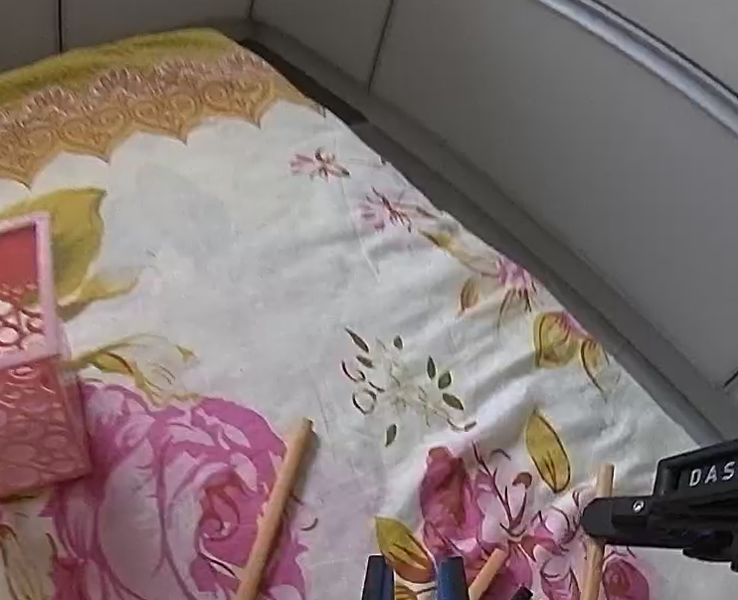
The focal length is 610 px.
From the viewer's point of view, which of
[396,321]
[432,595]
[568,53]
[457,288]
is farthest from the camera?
[568,53]

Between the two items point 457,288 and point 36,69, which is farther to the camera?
point 36,69

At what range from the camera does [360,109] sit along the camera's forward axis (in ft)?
3.626

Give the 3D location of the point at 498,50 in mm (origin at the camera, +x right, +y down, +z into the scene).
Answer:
(170, -356, 799)

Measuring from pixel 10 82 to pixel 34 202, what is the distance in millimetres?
175

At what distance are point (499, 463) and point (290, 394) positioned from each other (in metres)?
0.115

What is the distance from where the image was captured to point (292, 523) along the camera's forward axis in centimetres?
26.6

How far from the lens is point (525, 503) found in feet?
0.964

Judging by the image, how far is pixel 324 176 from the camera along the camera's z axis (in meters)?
0.445

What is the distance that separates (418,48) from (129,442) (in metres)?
0.800

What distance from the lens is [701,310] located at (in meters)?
0.704

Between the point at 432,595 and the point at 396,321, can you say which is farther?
the point at 396,321

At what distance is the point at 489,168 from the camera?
0.896 meters

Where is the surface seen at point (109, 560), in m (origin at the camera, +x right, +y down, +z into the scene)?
(-0.117, 0.109, 0.236)

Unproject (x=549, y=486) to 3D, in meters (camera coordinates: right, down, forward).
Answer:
(0.096, 0.097, 0.304)

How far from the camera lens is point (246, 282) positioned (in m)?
0.363

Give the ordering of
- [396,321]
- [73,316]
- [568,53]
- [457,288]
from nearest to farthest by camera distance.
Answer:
[73,316]
[396,321]
[457,288]
[568,53]

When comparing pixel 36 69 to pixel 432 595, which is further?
pixel 36 69

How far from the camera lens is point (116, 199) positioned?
39.0 cm

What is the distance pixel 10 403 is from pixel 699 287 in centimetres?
73.8

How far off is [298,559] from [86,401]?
0.136 m

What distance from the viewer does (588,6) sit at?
0.668 metres

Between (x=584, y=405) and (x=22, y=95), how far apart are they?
50.6cm
